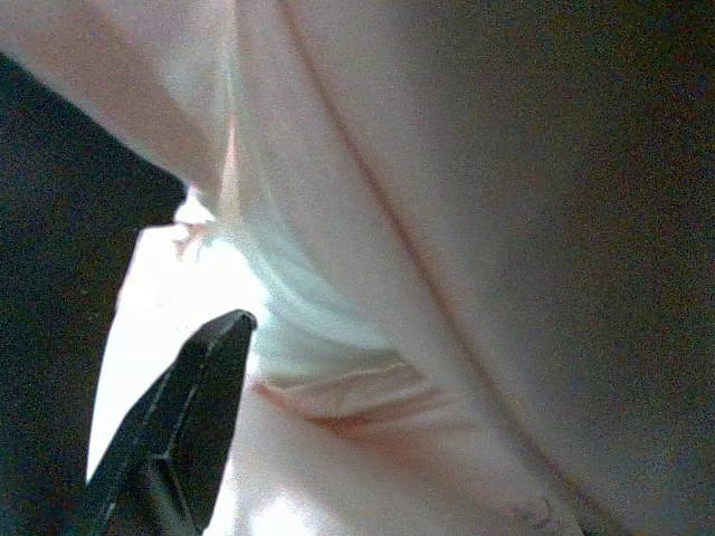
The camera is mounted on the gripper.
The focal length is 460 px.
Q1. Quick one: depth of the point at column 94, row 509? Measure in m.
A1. 0.065 metres from the camera.

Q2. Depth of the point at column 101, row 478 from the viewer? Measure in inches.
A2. The depth is 2.6 inches.

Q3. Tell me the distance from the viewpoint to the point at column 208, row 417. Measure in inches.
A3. I'd estimate 3.3 inches.

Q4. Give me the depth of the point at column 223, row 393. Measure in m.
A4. Roughly 0.089 metres from the viewpoint.

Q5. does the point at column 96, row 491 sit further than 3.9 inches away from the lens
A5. No.

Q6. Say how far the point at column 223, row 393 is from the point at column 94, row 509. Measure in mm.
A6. About 28 millimetres, straight-line.

